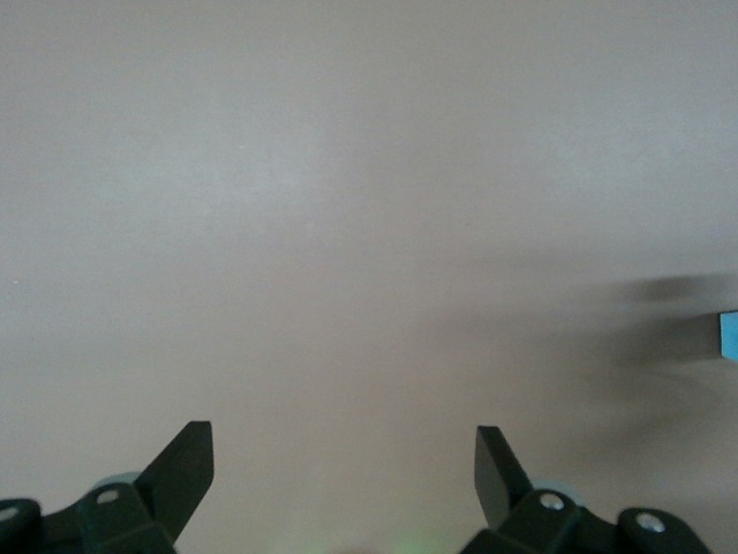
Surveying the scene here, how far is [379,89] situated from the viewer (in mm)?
580

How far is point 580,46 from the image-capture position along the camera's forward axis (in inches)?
22.22

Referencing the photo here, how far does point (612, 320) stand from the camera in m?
0.61

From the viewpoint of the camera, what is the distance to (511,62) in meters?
0.57

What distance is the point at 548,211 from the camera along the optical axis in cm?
59.5

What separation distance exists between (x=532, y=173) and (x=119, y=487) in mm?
586

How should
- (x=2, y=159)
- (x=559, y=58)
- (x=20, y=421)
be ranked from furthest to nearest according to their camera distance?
(x=20, y=421)
(x=2, y=159)
(x=559, y=58)

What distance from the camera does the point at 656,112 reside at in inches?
22.53

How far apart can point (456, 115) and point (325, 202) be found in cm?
20.5

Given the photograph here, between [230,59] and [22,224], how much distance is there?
1.219 ft

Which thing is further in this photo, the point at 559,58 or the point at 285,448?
the point at 285,448

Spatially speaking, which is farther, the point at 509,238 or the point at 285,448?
the point at 285,448

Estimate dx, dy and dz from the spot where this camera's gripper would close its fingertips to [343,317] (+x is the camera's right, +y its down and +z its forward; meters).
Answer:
(-0.031, -0.012, 0.460)

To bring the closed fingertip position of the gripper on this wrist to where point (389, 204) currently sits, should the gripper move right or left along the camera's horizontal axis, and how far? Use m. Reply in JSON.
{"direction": "right", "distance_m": 0.033}

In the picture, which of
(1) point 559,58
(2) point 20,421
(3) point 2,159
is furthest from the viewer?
(2) point 20,421

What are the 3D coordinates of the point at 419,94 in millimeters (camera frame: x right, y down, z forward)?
(61, -244, 579)

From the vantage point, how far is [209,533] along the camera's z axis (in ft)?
2.23

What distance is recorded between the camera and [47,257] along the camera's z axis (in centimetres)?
62.6

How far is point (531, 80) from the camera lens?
1.878 feet

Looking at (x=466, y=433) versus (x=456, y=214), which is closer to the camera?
(x=456, y=214)

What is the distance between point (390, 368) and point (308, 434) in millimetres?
156

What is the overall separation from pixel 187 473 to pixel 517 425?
590mm

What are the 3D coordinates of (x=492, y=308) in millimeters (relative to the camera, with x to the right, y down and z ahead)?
(166, 37, 616)

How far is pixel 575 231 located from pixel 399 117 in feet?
0.92

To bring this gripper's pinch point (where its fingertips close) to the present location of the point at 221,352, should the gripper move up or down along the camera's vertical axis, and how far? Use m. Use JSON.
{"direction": "down", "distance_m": 0.039}

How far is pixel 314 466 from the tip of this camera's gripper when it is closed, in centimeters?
54.2

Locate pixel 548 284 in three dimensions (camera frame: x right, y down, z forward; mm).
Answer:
(240, 3, 609)
